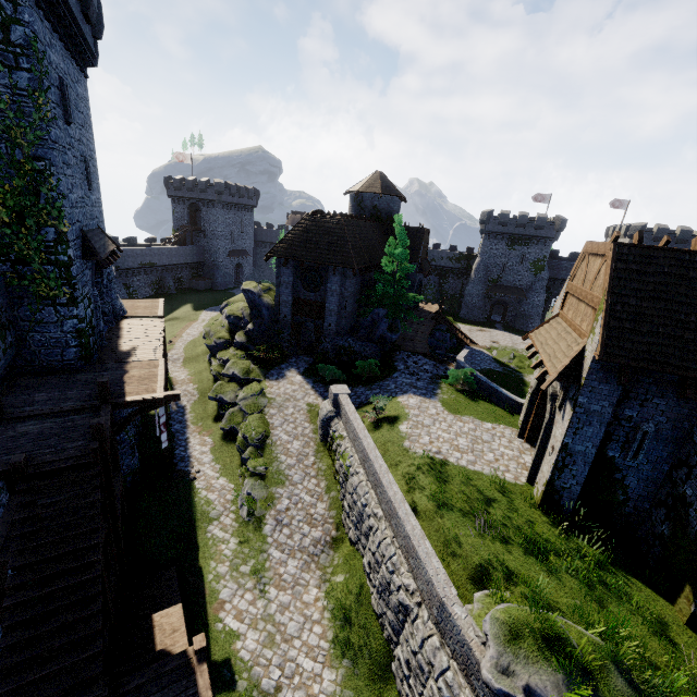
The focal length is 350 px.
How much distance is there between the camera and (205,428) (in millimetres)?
22031

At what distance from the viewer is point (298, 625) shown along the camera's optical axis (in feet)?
39.9

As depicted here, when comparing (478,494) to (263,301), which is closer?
(478,494)

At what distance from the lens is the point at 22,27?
11398 mm

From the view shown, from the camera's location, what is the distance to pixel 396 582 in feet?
35.4

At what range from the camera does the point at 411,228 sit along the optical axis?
116 ft

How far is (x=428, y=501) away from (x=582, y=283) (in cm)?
984

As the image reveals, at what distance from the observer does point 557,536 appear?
1130cm

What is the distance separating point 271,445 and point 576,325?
604 inches

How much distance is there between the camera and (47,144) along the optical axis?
12.6m

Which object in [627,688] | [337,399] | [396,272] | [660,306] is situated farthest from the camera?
[396,272]

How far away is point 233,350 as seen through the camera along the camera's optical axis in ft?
88.0

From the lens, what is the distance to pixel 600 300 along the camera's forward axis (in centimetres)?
1078

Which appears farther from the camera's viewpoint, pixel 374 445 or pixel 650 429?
pixel 374 445

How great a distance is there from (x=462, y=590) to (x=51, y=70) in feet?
74.7

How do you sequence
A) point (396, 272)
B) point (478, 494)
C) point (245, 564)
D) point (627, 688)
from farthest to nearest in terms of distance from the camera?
1. point (396, 272)
2. point (245, 564)
3. point (478, 494)
4. point (627, 688)

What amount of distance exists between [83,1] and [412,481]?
25139mm

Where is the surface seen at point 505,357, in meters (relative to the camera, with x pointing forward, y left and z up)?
(33.53, -15.14, -0.89)

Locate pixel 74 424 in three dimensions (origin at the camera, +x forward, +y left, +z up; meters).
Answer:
(11.76, 9.24, -2.55)

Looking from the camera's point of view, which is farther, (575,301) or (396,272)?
(396,272)

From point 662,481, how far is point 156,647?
1532 centimetres

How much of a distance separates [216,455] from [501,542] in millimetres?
15155

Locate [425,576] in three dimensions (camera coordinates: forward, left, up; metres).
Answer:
(9.91, -2.18, -6.49)
